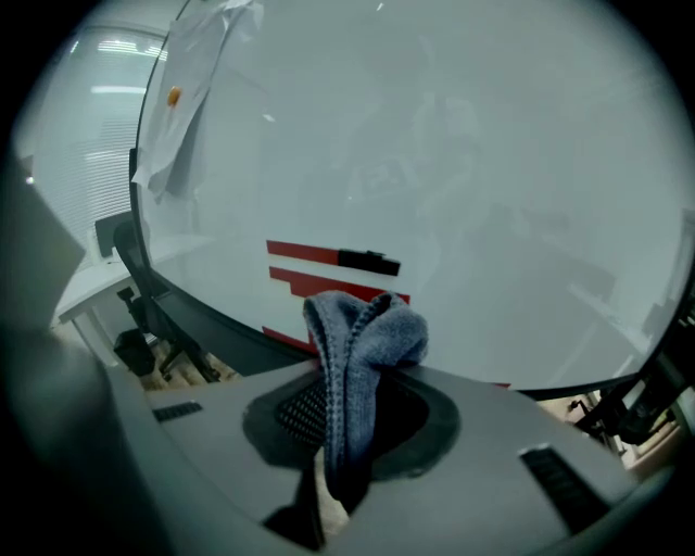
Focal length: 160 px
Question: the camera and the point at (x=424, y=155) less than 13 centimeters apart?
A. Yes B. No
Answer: A

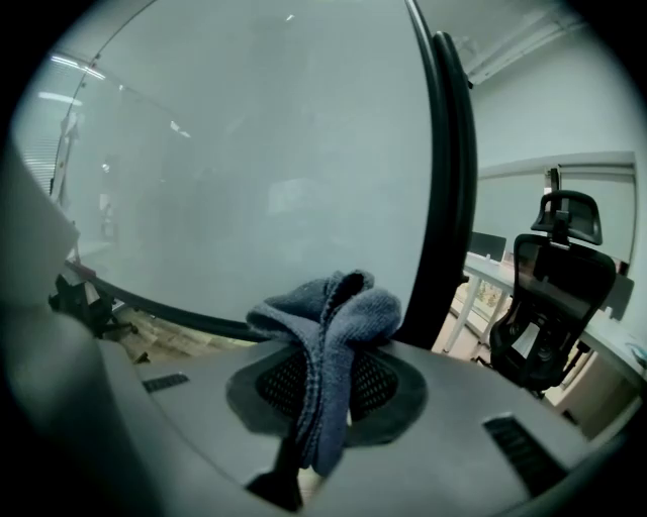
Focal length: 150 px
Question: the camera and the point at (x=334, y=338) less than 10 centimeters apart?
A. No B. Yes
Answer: B

